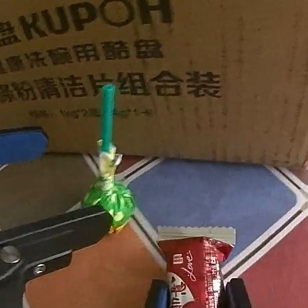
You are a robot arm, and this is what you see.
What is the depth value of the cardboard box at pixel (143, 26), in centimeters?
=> 10.6
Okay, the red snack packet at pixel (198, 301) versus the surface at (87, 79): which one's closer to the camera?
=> red snack packet at pixel (198, 301)
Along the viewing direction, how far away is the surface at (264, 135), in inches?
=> 5.2
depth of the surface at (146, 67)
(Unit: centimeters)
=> 12.1
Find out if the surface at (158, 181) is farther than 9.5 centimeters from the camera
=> Yes
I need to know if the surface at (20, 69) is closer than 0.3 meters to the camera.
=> Yes
